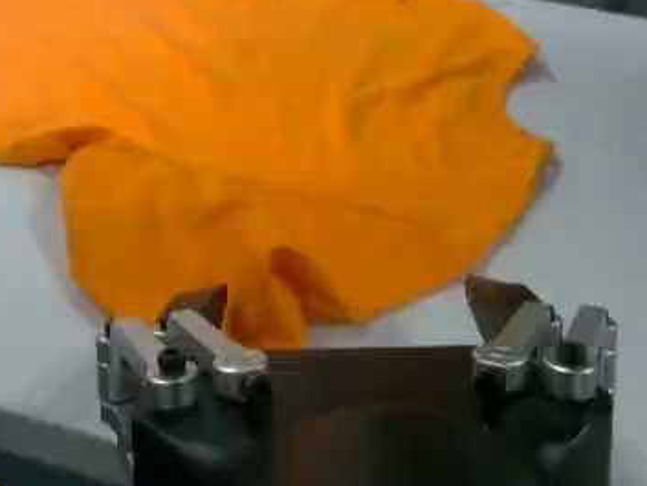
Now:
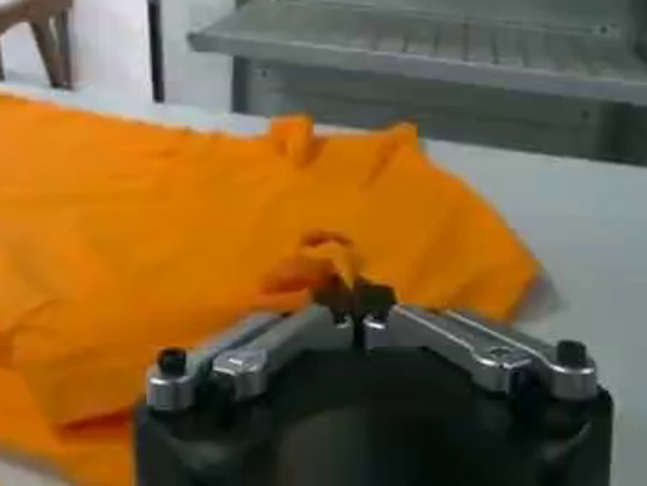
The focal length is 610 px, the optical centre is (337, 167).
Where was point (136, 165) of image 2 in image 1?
out of view
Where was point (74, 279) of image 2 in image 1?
[181, 43]
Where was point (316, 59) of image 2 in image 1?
out of view
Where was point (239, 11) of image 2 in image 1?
out of view
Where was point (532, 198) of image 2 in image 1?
[527, 26]
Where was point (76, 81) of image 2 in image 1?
out of view
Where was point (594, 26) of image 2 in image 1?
out of view
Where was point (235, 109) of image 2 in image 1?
out of view
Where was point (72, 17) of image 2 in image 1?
out of view
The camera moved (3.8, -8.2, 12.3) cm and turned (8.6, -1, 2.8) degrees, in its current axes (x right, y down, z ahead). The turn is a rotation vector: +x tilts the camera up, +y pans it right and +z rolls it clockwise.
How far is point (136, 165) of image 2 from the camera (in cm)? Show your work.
Match in image 1: out of view, so can't triangulate
Depth: about 48.1 cm
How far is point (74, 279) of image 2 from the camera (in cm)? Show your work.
Match in image 1: (181, 43)
Lens distortion: small
Without the rotation = (181, 43) rotated by (-8.6, 1, -2.8) degrees = (191, 144)
Shift in y = 144 - 279 = -135 px
Pixels from centre = 144 - 167 = -23 px
Depth = (focal length * move down - pixels from centre * move ahead) / shift = (610 * (-8.2) - (-23) * 12.3) / (-135) = (-5002 - (-282.9)) / (-135) = -4719.1 / (-135) = 35.0 cm
